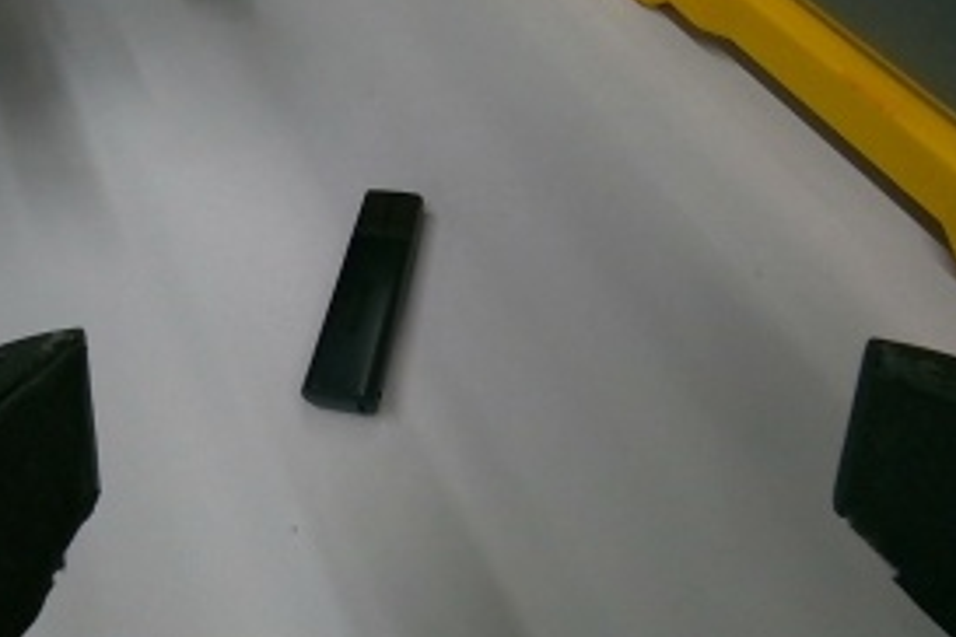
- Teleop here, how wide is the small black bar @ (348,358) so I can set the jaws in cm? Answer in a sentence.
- I'd put it at 1.7 cm.
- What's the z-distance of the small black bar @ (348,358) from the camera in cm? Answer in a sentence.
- It's roughly 18.0 cm from the lens.
